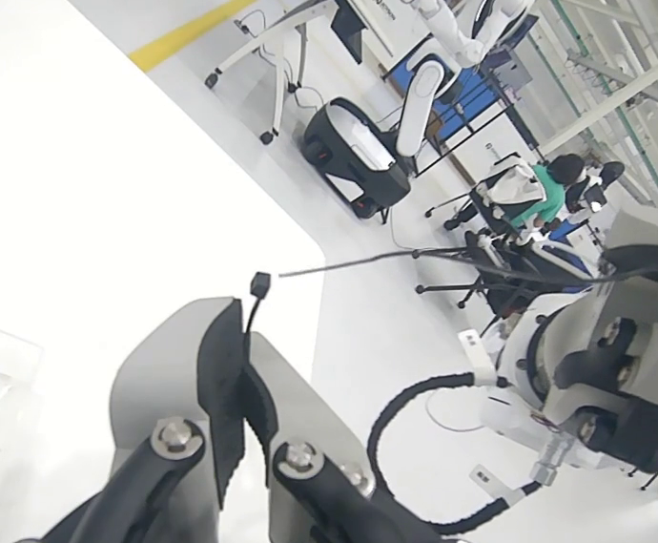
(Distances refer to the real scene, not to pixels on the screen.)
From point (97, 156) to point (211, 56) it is 2.63 m.
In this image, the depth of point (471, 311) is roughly 3.85 m.
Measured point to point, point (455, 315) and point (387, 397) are 1.46 m apart.
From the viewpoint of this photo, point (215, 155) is 0.64 m away.
